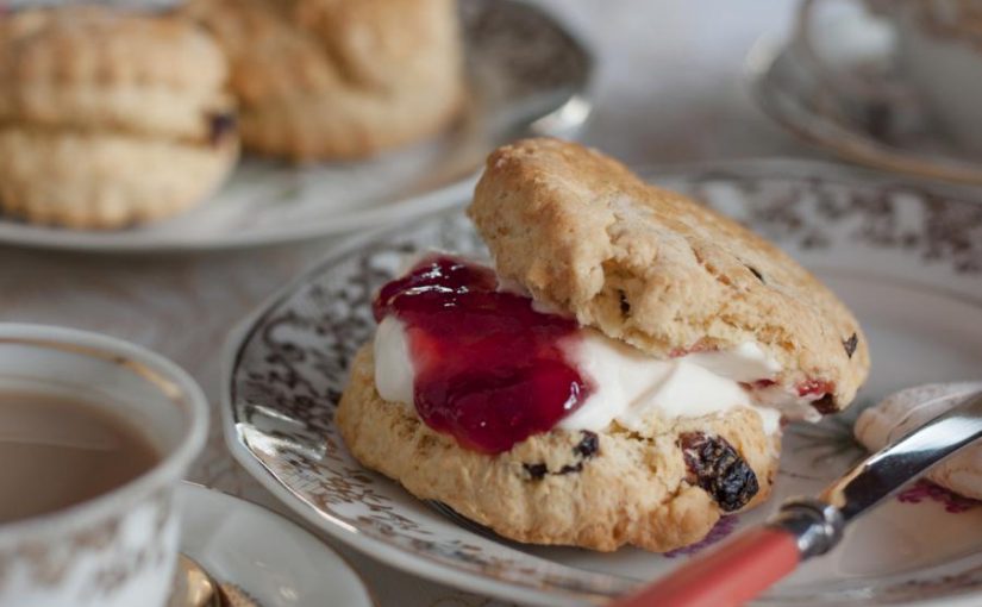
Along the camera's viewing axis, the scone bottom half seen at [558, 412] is 0.30 meters out.
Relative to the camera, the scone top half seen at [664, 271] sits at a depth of 0.30 meters.
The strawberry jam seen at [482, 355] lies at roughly 0.31 meters from the camera.
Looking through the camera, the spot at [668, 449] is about 0.31 meters away.
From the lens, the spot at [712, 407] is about 0.31 meters away.
